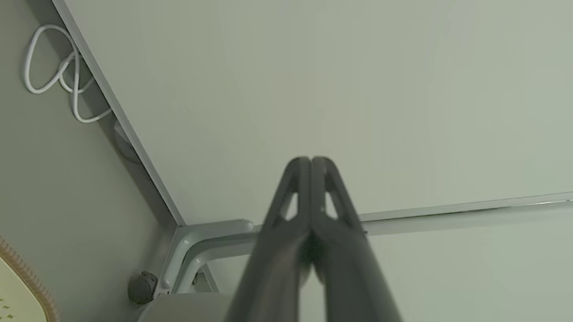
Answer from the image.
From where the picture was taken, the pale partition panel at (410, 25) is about 61.5 cm away.
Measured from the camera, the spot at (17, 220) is 62.0 cm away.
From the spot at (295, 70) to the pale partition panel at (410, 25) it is 20.9 cm.
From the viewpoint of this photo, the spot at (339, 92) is 70.1 cm away.
